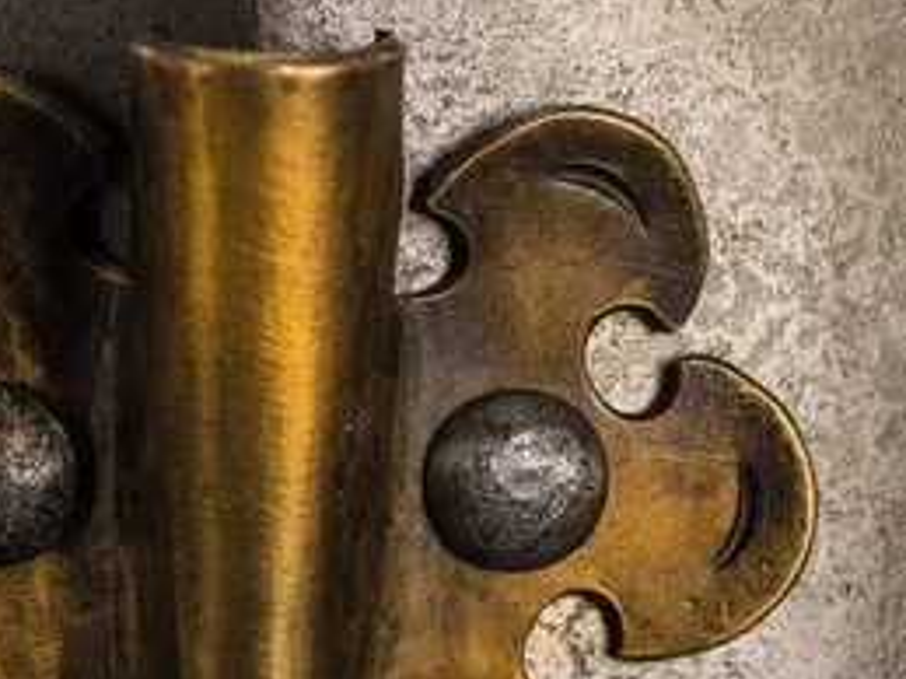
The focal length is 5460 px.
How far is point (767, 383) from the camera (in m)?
0.298
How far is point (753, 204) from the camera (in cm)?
29.6
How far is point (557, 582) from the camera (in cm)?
29.8
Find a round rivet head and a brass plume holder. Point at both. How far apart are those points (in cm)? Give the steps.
Round rivet head: pixel (515, 481), depth ≈ 29.4 cm
Brass plume holder: pixel (246, 568), depth ≈ 28.4 cm
Offset across the image ≈ 1.5 cm
Depth offset = 29.4 − 28.4 = 1.0 cm
Total distance = √(offset across the image² + depth offset²) = √(1.5² + 1.0²) = 1.8 cm
